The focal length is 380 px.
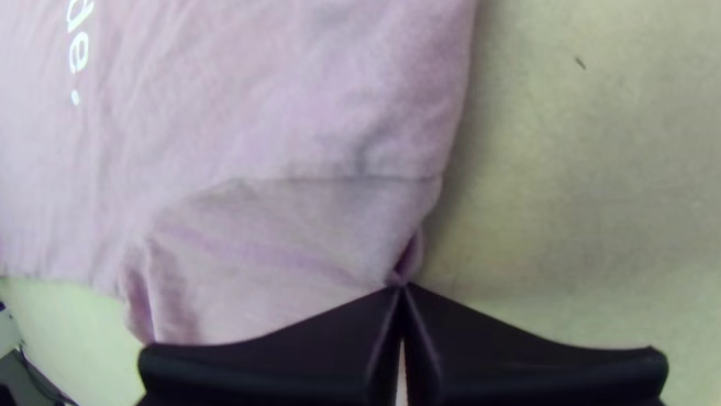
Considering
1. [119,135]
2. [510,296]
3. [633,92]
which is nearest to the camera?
[633,92]

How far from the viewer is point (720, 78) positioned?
0.210 feet

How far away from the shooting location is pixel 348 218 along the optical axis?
96 millimetres

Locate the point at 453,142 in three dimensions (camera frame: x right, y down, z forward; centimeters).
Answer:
(2.4, -1.6, 9.6)

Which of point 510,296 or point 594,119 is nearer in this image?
point 594,119

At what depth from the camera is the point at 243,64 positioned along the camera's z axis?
0.108m

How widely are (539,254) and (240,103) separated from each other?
101 millimetres

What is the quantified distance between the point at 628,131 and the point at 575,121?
0.051 feet

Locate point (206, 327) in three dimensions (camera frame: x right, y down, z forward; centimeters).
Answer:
(-6.1, 4.8, 13.2)

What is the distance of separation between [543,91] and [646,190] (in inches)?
1.61

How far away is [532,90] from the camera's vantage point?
0.085 metres

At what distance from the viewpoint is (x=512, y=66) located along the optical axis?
0.279ft

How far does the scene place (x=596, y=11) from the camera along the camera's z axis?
73 millimetres

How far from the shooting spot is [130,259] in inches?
5.36

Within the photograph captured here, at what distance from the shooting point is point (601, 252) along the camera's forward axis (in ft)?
0.299

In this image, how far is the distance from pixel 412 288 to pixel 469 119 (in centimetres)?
4.6

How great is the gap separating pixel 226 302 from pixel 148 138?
2.74 inches

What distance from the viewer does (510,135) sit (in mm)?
91

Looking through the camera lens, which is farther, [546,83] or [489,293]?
[489,293]

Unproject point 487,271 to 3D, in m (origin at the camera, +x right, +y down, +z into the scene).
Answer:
(0.036, 0.020, 0.104)

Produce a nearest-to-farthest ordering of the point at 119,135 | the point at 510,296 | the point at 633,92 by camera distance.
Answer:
the point at 633,92, the point at 510,296, the point at 119,135

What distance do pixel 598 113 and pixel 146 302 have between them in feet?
0.579
